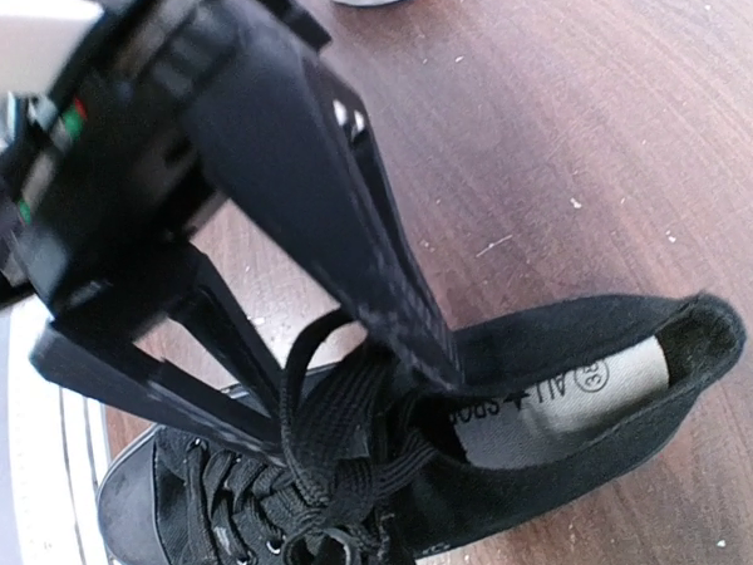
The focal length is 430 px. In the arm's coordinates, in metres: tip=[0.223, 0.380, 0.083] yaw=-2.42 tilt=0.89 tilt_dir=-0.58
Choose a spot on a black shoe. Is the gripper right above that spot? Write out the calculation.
Black shoe: pixel (405, 470)
Where the gripper would land: (422, 504)
Error right in the picture ≈ 0.008 m, after correcting for the viewing angle (in raw pixels, the point is left of the landing spot)
Error up in the picture ≈ 0.013 m
Picture right, in the arm's axes = (cos(yaw), sin(yaw)) = (cos(-2.42), sin(-2.42)) = (-0.751, -0.661)
Picture up, in the arm's axes = (-sin(yaw), cos(yaw)) = (0.661, -0.751)
Move = error right · picture right + error up · picture up = 0.008 · (-0.751, -0.661) + 0.013 · (0.661, -0.751) = (0.003, -0.015) m
New position = tip + move = (0.223, 0.380) + (0.003, -0.015) = (0.226, 0.365) m
Length of the move = √(0.003² + (-0.015)²) = 0.015 m
Lined up (within 0.02 m)? 0.015 < 0.02, so yes
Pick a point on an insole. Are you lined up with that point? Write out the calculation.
Insole: pixel (534, 426)
Where the gripper would land: (422, 504)
Error right in the picture ≈ 0.044 m
Error up in the picture ≈ 0.025 m
Picture right, in the arm's axes = (cos(yaw), sin(yaw)) = (cos(-2.42), sin(-2.42)) = (-0.751, -0.661)
Picture up, in the arm's axes = (-sin(yaw), cos(yaw)) = (0.661, -0.751)
Move = error right · picture right + error up · picture up = 0.044 · (-0.751, -0.661) + 0.025 · (0.661, -0.751) = (-0.017, -0.048) m
New position = tip + move = (0.223, 0.380) + (-0.017, -0.048) = (0.206, 0.332) m
Length of the move = √((-0.017)² + (-0.048)²) = 0.051 m
Lined up (within 0.02 m)? 0.051 ≥ 0.02, so no
